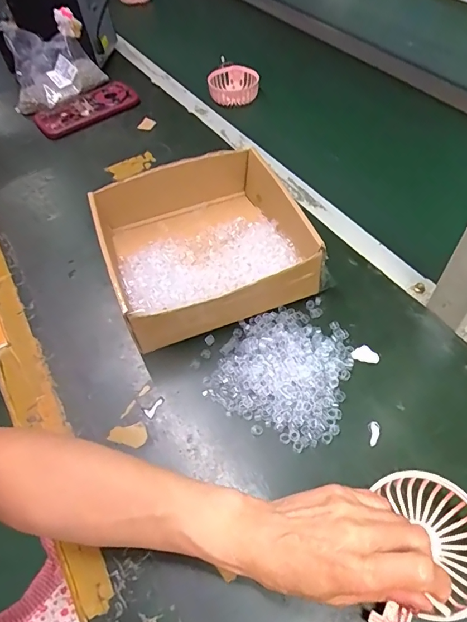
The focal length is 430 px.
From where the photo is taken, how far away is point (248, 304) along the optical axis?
42.3 cm

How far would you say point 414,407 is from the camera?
0.38 metres

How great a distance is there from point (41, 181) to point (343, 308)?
1.524ft

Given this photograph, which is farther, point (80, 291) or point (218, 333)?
point (80, 291)

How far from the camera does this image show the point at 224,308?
410 millimetres

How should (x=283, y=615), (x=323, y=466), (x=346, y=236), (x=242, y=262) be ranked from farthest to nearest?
(x=346, y=236) > (x=242, y=262) > (x=323, y=466) > (x=283, y=615)

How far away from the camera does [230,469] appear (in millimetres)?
360

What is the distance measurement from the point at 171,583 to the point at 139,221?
39.3cm

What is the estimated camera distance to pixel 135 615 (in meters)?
0.31

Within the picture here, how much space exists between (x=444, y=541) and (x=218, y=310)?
0.844ft

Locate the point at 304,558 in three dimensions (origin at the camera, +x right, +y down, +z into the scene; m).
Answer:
(0.045, 0.156, 0.269)

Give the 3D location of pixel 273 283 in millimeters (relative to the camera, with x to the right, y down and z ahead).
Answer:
(39, -27, 411)

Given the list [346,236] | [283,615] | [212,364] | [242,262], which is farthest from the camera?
[346,236]

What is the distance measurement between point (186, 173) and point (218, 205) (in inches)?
2.37

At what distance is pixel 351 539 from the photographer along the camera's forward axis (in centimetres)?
26.6

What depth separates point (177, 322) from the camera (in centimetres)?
40.4

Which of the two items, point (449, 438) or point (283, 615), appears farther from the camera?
point (449, 438)

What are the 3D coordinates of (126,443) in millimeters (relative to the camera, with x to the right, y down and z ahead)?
(-95, 118, 379)

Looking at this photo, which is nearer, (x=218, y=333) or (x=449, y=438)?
(x=449, y=438)

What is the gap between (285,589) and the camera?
0.28 m

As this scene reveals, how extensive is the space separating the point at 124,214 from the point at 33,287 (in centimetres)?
13.8

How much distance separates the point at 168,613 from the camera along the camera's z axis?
1.000 feet

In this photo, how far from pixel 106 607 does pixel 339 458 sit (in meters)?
0.21
